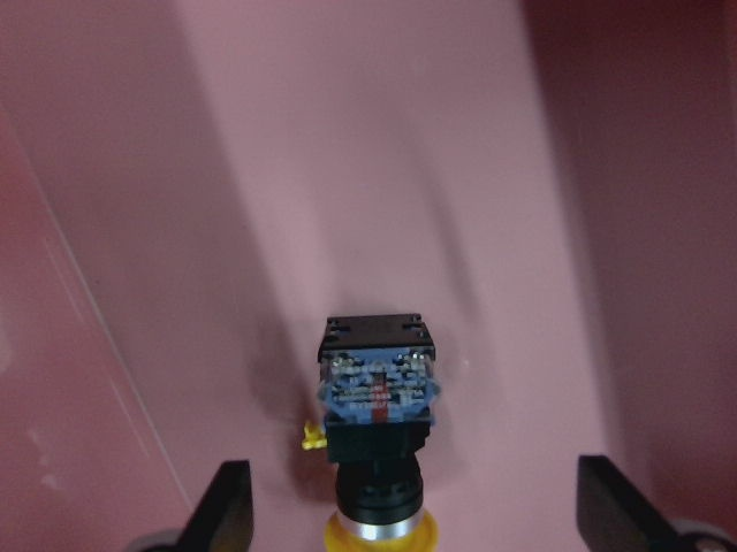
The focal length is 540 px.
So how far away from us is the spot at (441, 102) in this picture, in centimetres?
16.5
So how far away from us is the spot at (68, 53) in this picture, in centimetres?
15.5
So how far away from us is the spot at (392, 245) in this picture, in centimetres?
17.7
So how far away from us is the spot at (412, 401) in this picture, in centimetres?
16.2
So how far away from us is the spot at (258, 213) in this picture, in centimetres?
17.1
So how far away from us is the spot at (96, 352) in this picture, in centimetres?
18.1
